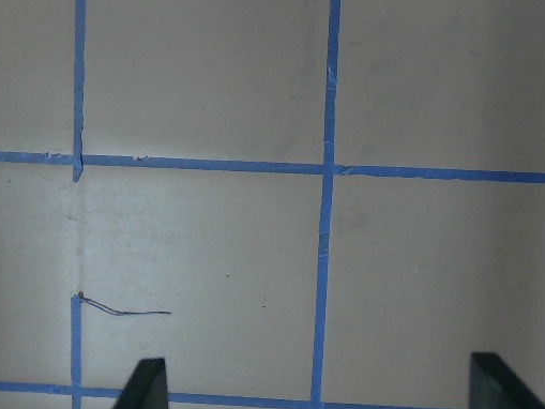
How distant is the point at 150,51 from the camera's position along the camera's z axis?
0.469 meters

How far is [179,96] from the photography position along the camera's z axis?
1.552 feet

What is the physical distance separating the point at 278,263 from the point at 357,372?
134 mm

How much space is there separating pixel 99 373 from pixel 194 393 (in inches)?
3.93

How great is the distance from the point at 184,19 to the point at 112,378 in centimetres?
36.5

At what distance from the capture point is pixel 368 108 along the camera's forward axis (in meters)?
0.464

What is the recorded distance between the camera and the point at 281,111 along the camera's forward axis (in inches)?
18.48

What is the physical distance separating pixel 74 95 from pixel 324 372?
367 millimetres

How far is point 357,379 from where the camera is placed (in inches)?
19.72

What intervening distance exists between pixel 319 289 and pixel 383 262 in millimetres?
68

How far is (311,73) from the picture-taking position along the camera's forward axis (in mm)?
463

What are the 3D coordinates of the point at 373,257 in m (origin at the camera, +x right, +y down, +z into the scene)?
(0.098, 0.052, 0.483)

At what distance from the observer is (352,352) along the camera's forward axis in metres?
0.497

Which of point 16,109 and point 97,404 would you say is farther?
point 97,404

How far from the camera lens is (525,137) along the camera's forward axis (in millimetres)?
459

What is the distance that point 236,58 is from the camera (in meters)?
0.465

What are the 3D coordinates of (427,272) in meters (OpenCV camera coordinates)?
(0.151, 0.066, 0.482)

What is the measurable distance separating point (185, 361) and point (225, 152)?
8.47 inches

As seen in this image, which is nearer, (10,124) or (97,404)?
(10,124)

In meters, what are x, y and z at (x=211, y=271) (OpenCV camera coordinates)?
(-0.060, 0.066, 0.495)

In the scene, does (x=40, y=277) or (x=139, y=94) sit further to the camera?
(x=40, y=277)
